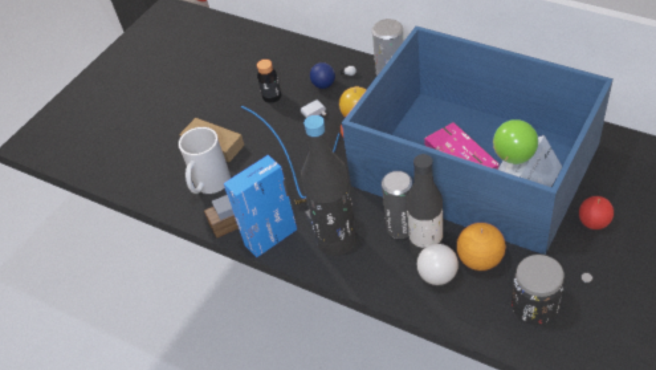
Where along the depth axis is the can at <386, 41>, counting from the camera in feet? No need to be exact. The can at <386, 41> sits about 5 feet away.
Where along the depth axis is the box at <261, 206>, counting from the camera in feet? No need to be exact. The box at <261, 206> sits about 4 feet away.
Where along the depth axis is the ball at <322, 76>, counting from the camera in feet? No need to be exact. The ball at <322, 76> sits about 5 feet away.
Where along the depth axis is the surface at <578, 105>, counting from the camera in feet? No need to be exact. The surface at <578, 105> sits about 5 feet away.
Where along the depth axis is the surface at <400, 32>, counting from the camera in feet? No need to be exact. The surface at <400, 32> sits about 5 feet away.
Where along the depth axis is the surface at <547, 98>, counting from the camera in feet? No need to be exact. The surface at <547, 98> sits about 5 feet away.
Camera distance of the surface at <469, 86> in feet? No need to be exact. Depth: 5 feet.
